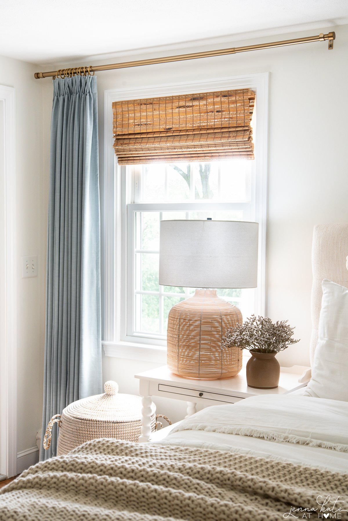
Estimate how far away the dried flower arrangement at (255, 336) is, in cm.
221.1
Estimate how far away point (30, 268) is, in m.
3.27
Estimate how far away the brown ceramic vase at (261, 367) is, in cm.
222.7
